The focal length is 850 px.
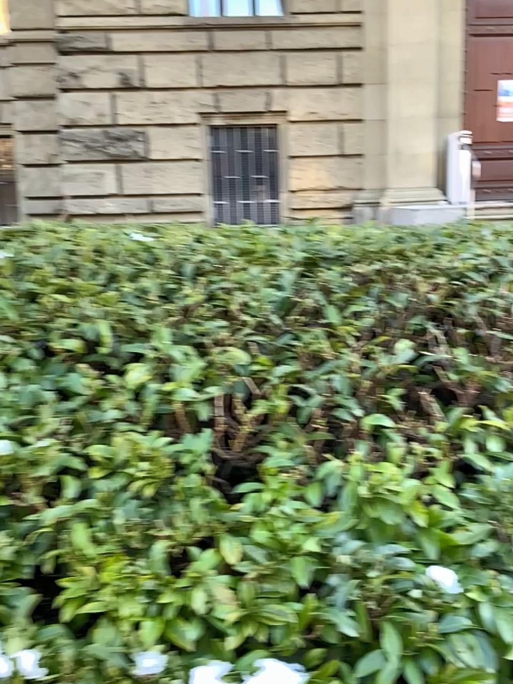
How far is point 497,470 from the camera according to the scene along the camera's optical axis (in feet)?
5.37

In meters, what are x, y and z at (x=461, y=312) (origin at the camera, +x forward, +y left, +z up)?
(2.26, -0.55, 0.08)

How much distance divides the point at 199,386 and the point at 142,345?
0.55 ft

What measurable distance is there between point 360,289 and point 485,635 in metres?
1.10

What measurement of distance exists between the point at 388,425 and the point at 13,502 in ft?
2.54

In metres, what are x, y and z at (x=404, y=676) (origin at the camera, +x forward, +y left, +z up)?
(1.34, -0.24, -0.53)

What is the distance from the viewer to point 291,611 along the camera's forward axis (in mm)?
1413

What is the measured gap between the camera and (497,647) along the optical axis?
4.54ft

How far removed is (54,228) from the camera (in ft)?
8.37

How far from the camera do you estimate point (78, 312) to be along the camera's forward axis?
209cm

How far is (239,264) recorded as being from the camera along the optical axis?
234 cm

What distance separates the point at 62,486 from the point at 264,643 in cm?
50

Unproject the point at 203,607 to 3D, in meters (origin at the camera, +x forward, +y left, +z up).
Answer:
(1.45, 0.09, -0.45)

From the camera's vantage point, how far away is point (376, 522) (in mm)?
1575

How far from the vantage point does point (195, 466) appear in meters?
1.70

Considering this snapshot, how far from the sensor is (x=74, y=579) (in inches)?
58.3
